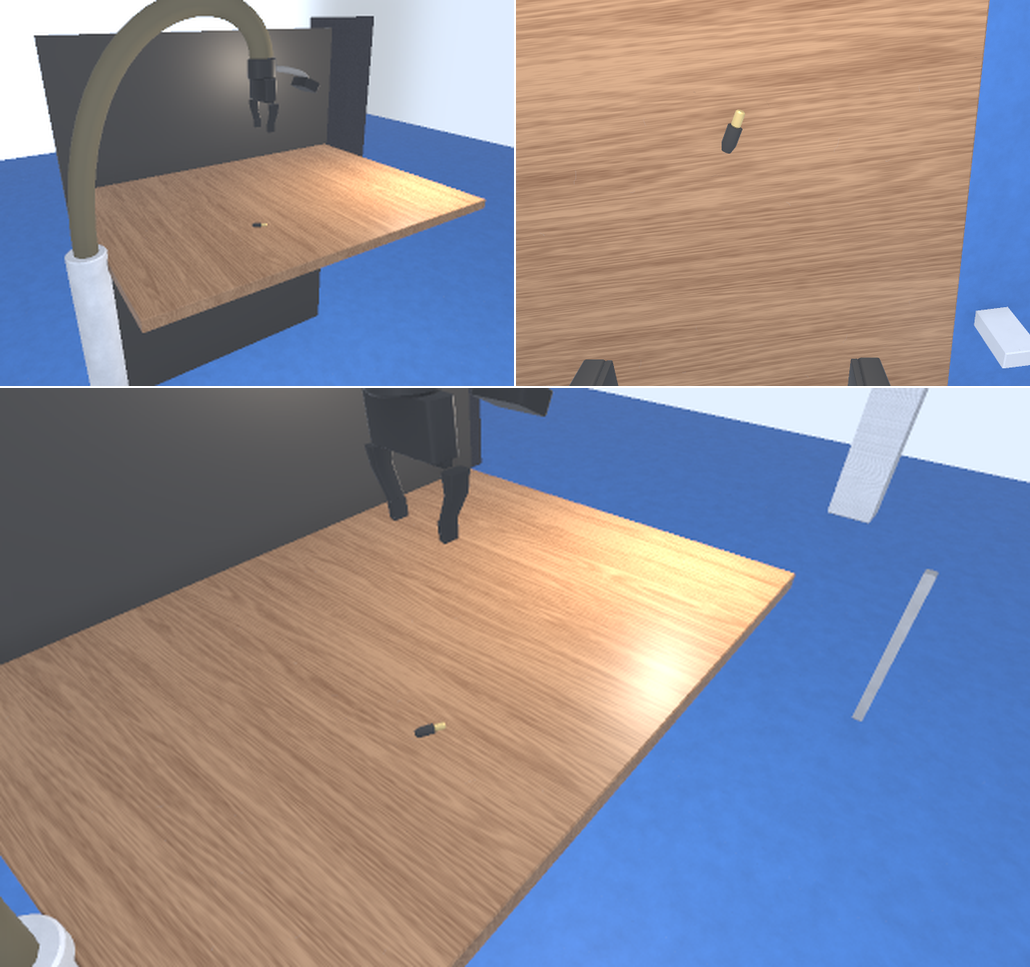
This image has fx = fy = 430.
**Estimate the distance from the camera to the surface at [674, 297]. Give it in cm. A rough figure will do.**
43 centimetres

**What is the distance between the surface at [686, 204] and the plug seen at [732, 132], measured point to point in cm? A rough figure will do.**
9 centimetres

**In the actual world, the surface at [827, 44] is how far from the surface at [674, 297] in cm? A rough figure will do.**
28 centimetres

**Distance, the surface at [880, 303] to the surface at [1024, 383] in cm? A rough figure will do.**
189 centimetres

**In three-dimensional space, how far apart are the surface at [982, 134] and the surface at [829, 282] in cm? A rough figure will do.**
113 centimetres

